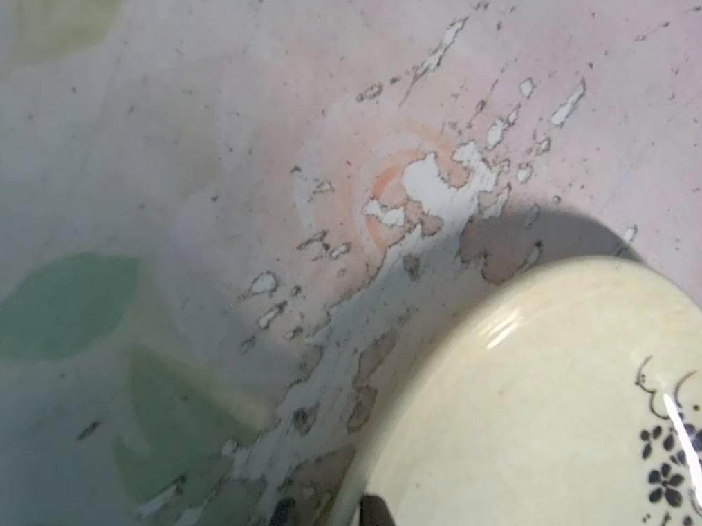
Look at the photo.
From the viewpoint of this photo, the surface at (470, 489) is 12.3 centimeters away.
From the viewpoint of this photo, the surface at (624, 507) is 15.7 centimeters away.
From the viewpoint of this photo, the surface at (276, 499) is 10.0 centimeters away.
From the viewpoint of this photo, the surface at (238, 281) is 9.2 centimeters away.
